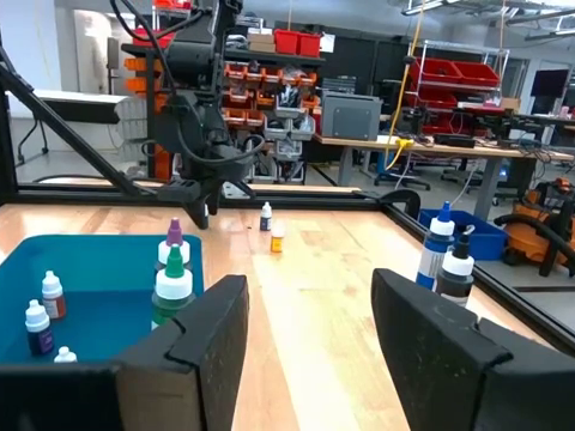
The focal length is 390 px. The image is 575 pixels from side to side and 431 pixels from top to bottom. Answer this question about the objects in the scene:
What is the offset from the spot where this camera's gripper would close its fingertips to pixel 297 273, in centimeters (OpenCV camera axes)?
(0.7, 6.0, 42.1)

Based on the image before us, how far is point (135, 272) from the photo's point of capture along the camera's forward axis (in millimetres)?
443

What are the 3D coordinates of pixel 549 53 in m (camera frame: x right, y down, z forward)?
(3.090, -1.919, 4.678)

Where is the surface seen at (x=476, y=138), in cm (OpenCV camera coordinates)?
(133.6, -54.8, 279.8)

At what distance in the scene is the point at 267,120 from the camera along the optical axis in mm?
2282

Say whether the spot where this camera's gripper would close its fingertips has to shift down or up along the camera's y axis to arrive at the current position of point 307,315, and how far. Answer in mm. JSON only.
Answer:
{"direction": "down", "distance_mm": 93}

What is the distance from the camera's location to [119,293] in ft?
1.438

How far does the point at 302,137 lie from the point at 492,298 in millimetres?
1886

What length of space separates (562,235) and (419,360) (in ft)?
9.756

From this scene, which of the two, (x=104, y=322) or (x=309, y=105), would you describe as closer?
(x=104, y=322)

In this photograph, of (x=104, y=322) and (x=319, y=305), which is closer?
(x=104, y=322)

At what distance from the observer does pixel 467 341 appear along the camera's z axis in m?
0.066

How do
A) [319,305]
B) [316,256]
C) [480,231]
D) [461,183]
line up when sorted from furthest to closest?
1. [461,183]
2. [480,231]
3. [316,256]
4. [319,305]

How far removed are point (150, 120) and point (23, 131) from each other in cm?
169.7

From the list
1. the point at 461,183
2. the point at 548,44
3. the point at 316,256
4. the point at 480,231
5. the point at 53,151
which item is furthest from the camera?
the point at 548,44

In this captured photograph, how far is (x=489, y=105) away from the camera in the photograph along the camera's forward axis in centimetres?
348.4

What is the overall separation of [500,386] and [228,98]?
2.332 metres

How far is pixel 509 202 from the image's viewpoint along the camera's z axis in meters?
3.631

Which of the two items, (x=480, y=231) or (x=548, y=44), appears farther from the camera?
(x=548, y=44)

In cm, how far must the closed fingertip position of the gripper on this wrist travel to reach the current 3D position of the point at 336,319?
34.3

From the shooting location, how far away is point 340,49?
4011mm

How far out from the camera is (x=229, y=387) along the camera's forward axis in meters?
0.078

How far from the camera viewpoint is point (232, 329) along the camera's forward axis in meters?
0.079

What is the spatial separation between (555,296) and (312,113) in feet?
5.926

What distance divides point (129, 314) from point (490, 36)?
542.9 centimetres

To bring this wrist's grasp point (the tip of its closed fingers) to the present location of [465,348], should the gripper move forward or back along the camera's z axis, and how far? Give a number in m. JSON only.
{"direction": "back", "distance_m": 0.045}

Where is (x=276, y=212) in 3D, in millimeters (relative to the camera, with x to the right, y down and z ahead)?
(-23, -6, 766)
